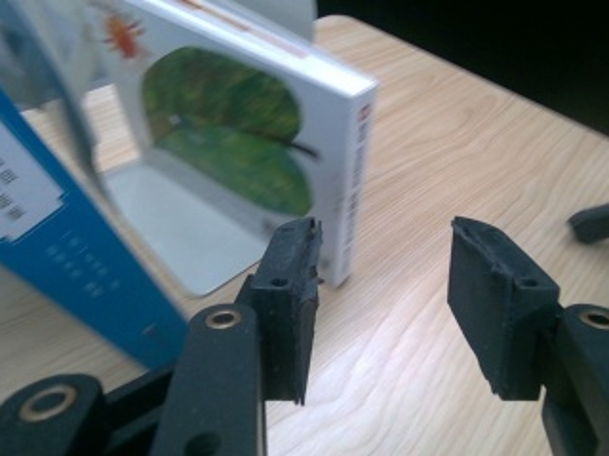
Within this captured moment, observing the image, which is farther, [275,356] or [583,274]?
[583,274]

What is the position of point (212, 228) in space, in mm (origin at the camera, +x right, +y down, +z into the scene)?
(-59, 1, 276)

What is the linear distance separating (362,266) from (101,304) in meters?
0.153

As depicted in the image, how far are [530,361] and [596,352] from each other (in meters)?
0.017

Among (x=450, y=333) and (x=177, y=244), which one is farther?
(x=177, y=244)

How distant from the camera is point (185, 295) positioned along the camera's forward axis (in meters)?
0.244

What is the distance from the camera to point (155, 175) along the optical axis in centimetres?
31.0

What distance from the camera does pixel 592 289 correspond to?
0.250 m

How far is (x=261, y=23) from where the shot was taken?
7.70 inches

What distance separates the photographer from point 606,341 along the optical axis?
5.8cm

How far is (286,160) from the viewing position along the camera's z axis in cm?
20.3

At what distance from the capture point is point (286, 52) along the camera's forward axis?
0.568 ft

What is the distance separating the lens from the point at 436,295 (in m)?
0.246

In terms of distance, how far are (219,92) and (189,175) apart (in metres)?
0.092

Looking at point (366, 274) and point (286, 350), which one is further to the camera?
point (366, 274)

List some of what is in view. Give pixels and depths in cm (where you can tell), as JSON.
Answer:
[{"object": "white book", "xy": [252, 133], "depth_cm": 20.8}, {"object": "blue book", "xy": [23, 204]}]

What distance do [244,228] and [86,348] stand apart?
11.0 centimetres

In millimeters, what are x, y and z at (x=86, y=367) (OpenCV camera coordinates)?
(-109, 70, 216)
